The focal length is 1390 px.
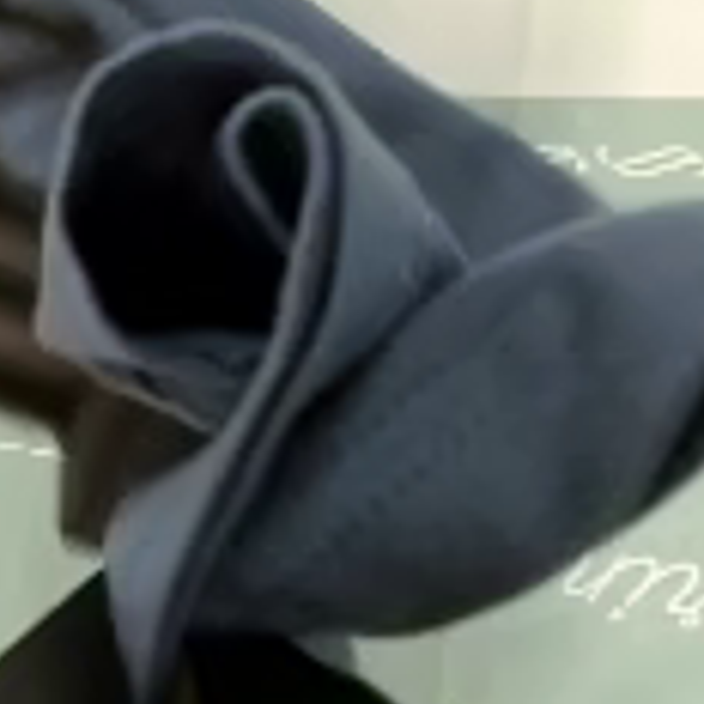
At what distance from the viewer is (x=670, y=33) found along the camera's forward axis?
0.43m

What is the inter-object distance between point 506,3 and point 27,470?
23.2cm

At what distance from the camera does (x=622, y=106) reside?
0.43 meters

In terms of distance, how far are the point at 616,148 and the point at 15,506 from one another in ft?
0.80

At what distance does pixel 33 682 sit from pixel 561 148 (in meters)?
0.32

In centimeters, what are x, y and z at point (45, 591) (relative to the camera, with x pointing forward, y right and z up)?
(49.4, -11.0, -8.7)

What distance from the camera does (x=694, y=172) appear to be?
1.392 ft

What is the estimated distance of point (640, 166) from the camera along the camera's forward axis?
0.43 m

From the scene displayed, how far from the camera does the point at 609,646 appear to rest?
0.42 meters

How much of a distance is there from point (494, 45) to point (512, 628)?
0.18 meters

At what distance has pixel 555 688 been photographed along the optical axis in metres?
0.43

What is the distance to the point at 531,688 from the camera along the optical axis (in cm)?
43.0

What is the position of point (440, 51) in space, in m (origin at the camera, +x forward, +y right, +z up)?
(0.455, 0.028, 0.097)

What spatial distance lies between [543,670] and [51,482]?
0.18 metres

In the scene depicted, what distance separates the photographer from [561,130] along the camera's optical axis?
439 mm

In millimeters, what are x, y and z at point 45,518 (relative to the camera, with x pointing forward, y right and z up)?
(495, -110, -61)

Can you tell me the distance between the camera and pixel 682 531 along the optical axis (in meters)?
0.42
